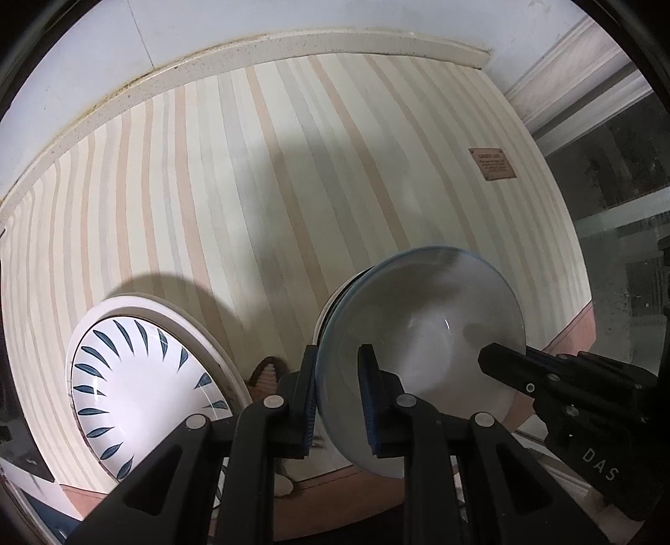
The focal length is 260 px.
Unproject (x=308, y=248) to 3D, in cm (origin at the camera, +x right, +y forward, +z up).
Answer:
(-2.3, 20.9, 2.9)

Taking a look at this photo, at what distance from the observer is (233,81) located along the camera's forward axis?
21.7cm

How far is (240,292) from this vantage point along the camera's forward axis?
0.644 ft

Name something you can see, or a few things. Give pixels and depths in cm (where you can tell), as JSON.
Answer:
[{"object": "raised white ledge", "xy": [235, 55]}, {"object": "brown label", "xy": [491, 164], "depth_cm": 25.8}, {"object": "larger cream plate", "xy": [201, 331], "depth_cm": 15.5}, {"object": "striped tablecloth", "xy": [260, 180], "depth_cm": 20.9}]

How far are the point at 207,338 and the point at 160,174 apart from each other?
17.4 cm

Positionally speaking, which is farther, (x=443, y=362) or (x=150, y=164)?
(x=150, y=164)

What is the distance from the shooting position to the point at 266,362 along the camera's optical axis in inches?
7.56

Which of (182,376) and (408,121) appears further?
(408,121)

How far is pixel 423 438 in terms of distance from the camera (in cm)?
5.7

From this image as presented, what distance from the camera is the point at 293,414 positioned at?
7.3 cm

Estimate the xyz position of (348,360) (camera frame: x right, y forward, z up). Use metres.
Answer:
(0.006, 0.130, -0.040)

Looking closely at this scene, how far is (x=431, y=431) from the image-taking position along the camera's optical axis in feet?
0.193

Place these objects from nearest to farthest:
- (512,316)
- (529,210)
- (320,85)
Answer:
(512,316), (320,85), (529,210)

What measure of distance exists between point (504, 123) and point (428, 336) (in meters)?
0.378

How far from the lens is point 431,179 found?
0.237 metres

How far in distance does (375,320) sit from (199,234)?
16.3cm

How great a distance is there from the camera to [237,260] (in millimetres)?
199

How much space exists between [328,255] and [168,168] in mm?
184
